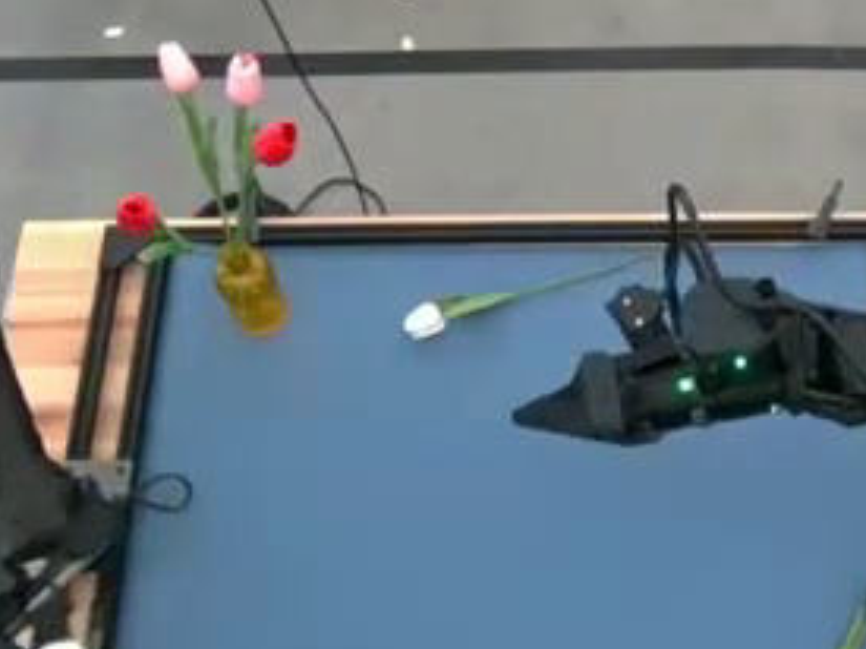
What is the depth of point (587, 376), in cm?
69.0
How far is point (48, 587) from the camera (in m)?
0.681
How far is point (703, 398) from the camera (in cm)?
73.0
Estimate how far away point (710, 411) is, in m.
0.734
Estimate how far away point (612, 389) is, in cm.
68.4
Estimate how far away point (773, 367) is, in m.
0.679
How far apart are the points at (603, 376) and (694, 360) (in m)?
0.089
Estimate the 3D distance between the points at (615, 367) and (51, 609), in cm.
40.5
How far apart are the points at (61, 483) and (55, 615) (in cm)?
28.4
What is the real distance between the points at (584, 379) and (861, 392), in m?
0.190
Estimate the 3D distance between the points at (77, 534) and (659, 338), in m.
0.430
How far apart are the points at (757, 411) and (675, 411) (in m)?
0.059
